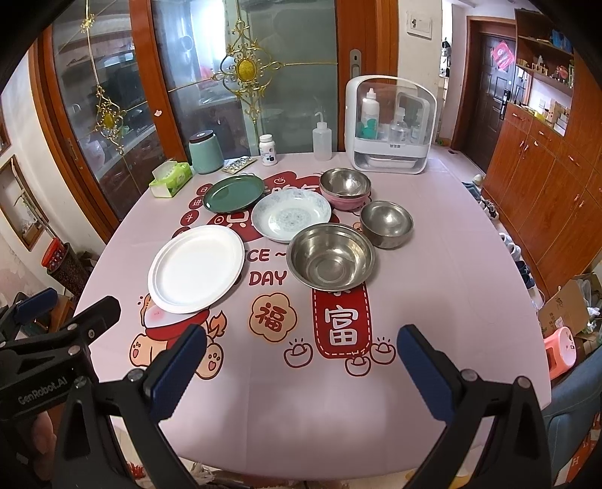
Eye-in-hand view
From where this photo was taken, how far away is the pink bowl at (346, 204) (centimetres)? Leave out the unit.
49.1
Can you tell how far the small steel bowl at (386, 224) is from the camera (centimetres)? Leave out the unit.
45.4
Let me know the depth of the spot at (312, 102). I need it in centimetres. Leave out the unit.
65.0
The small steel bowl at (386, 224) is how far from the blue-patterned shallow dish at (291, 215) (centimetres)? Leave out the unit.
21.4
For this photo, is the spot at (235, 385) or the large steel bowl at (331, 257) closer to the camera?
spot at (235, 385)
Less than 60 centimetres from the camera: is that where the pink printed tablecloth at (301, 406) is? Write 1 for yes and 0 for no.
1
